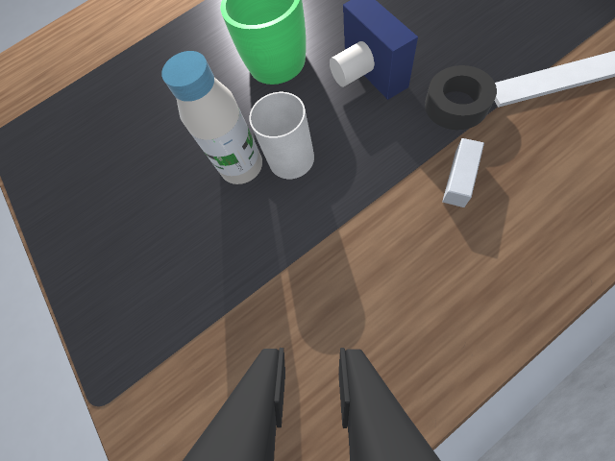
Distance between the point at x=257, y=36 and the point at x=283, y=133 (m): 0.085
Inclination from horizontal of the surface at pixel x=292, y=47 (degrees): 86
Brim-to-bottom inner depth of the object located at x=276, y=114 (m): 0.057
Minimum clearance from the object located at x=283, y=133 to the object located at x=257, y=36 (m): 0.067
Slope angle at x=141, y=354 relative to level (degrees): 0
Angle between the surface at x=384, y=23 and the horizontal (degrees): 0
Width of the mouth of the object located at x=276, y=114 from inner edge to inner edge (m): 0.041
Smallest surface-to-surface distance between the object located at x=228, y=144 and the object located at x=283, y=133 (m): 0.006
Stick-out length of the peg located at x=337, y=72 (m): 0.031
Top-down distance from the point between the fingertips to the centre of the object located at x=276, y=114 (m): 0.180
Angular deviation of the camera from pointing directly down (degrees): 23
